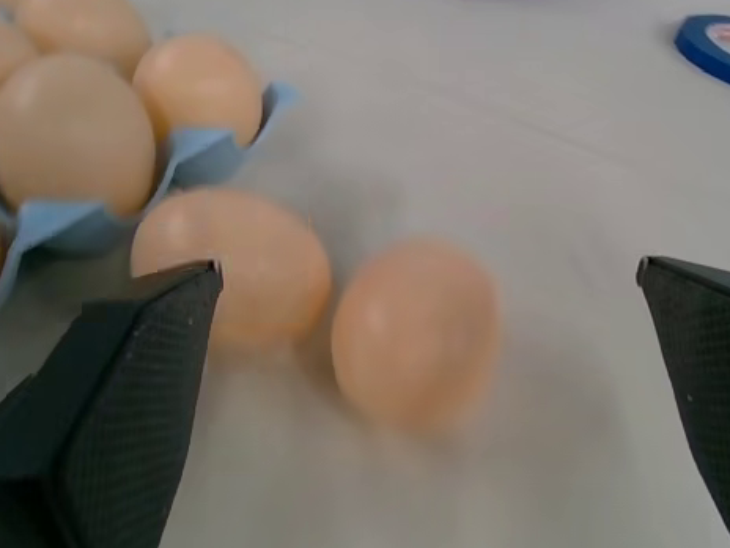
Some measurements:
The image puts the spot at [186, 167] at a depth of eighteen centimetres.
The estimated depth of the spot at [271, 340] from the camera is fifteen centimetres.
Judging by eye, the spot at [436, 328] is thirteen centimetres from the camera.
In terms of distance to the camera, between the spot at [656, 309] and the spot at [247, 274] the larger belongs to the spot at [247, 274].
The Euclidean distance from the spot at [271, 340] to the spot at [247, 274] measures two centimetres.
